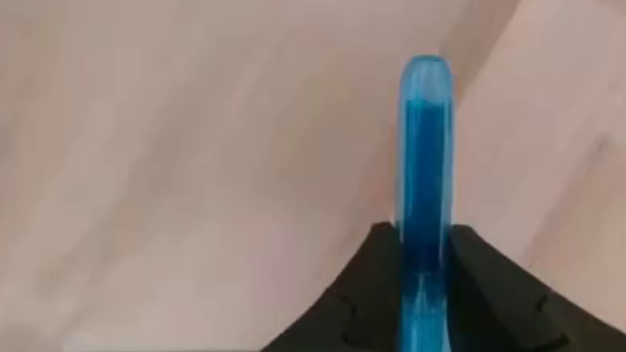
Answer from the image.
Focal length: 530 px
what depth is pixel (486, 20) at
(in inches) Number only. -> 6.0
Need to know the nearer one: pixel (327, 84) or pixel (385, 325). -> pixel (385, 325)
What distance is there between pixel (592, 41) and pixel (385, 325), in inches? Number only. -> 5.3
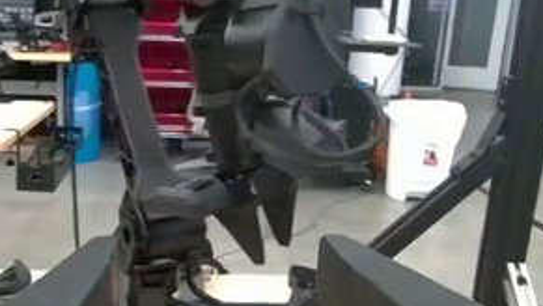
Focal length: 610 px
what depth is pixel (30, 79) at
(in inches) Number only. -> 137.3
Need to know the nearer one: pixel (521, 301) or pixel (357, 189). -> pixel (521, 301)
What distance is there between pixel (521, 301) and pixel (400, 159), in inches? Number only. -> 127.5
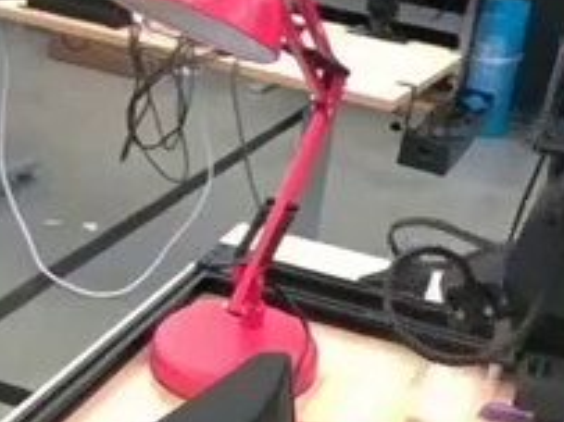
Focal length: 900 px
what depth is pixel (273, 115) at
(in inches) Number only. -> 159.4
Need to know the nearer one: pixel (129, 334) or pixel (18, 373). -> pixel (129, 334)
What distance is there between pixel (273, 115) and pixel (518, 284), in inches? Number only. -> 141.6
